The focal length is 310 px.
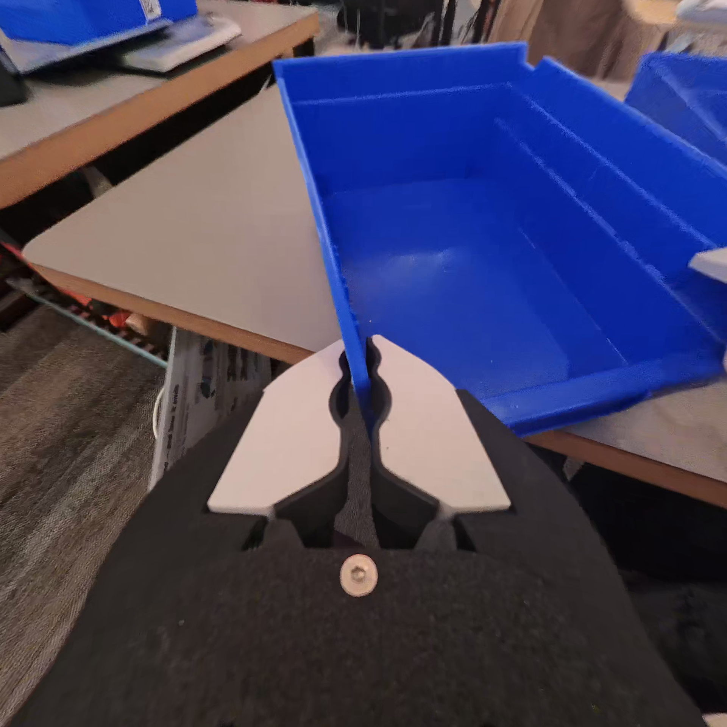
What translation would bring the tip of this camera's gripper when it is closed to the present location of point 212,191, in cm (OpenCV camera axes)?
(-17.0, -18.6, 20.2)

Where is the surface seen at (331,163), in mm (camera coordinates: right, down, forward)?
(-31, -193, 295)

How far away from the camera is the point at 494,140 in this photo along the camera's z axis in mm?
301

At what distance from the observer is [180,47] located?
422mm

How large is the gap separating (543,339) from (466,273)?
3.20 inches

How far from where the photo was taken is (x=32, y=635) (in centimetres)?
68.7

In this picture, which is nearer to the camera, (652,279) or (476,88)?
(652,279)

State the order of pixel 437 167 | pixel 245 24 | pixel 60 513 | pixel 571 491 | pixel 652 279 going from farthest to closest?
pixel 60 513 > pixel 245 24 > pixel 571 491 > pixel 437 167 > pixel 652 279

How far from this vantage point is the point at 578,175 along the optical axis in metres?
0.23

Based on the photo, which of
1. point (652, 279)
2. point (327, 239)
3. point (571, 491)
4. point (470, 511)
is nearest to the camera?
point (470, 511)

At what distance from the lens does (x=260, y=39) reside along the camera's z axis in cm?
51.5

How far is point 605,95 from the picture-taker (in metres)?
0.21

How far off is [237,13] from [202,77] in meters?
0.35

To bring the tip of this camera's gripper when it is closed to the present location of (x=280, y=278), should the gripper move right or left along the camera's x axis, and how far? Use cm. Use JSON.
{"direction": "left", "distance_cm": 7.2}

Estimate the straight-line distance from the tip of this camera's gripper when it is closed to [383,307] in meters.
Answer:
0.10

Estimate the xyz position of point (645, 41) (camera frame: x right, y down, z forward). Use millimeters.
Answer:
(999, -1143, 1081)

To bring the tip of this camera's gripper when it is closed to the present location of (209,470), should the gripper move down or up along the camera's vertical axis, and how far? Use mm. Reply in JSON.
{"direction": "down", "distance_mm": 34}

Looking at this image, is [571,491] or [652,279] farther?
[571,491]

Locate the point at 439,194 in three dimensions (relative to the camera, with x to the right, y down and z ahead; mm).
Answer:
(78, -174, 314)

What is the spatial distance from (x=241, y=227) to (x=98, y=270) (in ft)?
0.43

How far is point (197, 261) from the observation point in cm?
28.1

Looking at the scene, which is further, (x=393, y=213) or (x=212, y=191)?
(x=212, y=191)

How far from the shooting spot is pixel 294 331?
0.24 meters

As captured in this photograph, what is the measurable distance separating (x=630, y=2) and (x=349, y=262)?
437 millimetres

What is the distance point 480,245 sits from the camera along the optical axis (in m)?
0.28

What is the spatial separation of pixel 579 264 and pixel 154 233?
1.265 feet
